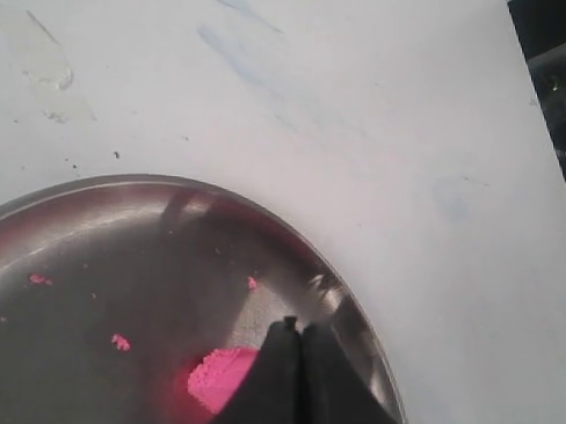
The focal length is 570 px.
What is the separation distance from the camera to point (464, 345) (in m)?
0.403

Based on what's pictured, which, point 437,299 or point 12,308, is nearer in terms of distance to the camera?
point 12,308

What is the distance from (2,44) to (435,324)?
0.299 m

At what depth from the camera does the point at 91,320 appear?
0.693 ft

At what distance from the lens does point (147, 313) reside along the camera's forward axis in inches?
9.00

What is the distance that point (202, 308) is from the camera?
249 mm

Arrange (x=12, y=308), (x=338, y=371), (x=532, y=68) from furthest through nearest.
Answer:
(x=532, y=68)
(x=12, y=308)
(x=338, y=371)

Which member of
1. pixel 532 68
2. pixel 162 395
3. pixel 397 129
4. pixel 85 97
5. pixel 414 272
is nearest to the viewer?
pixel 162 395

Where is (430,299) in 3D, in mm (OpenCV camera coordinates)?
(102, 60, 391)

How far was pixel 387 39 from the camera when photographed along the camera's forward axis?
0.472 metres

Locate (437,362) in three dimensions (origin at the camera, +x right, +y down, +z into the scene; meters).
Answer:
(0.101, 0.098, 0.371)

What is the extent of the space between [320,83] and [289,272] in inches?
5.87

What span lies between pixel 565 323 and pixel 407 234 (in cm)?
26.9

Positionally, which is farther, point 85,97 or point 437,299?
point 437,299

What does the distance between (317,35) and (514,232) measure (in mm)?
284

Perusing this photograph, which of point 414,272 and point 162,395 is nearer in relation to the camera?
point 162,395

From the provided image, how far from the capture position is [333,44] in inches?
16.01

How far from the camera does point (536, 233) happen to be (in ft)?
1.918

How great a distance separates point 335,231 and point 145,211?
0.137 meters

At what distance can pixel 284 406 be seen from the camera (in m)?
0.084

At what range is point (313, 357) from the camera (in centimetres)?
9.8

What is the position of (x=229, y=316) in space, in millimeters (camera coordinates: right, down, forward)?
(-24, 47, 258)

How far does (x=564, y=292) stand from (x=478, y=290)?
0.200m
